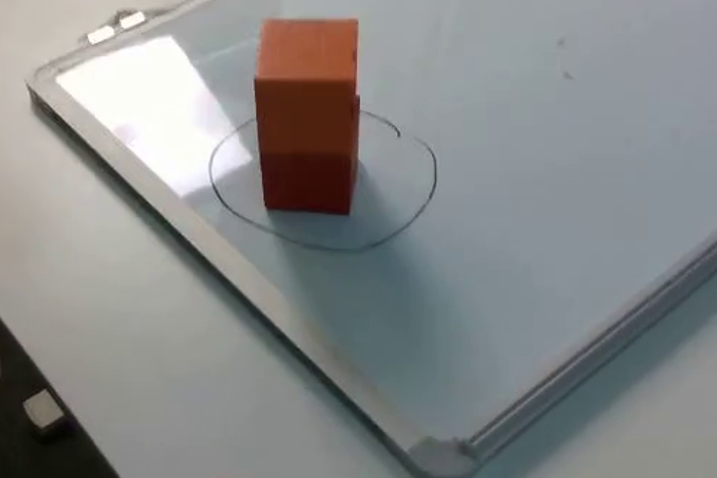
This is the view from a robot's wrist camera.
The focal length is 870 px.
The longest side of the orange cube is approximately one hundred four millimetres.
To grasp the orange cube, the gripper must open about fifty-one millimetres.
